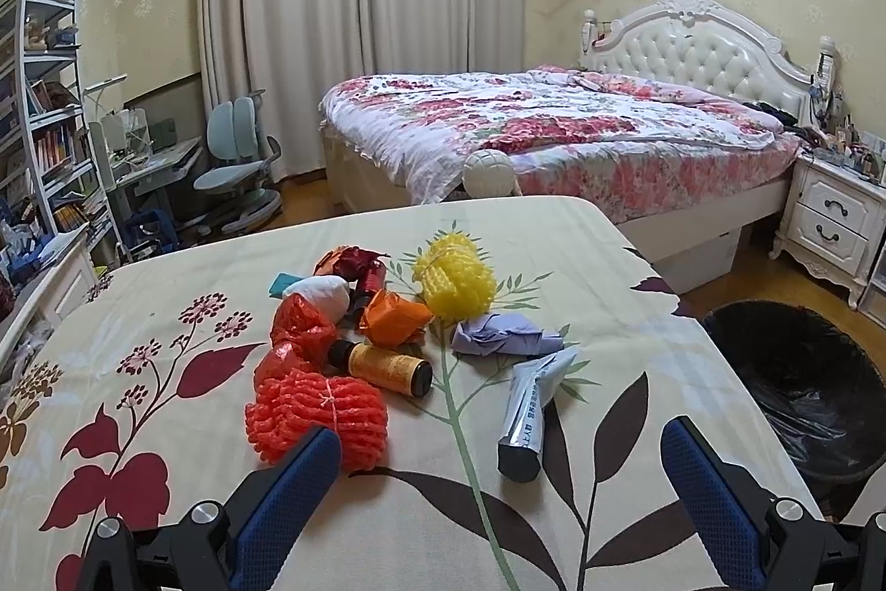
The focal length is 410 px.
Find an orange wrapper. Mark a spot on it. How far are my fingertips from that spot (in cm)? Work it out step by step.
Where the fingertips would meet: at (494, 419), depth ≈ 13.1 cm
Orange wrapper: at (392, 318), depth ≈ 24.6 cm
Forward = object depth - fingertip depth = 24.6 - 13.1 = 11.5 cm
Right of the fingertips ≈ -6.3 cm
Down from the fingertips ≈ -3.2 cm
Straight-line distance = sqrt(forward^2 + right^2 + down^2) = sqrt(11.5^2 + (-6.3)^2 + (-3.2)^2) = 13.5 cm
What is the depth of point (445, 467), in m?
0.209
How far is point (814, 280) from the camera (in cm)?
154.8
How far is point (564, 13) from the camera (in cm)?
268.9
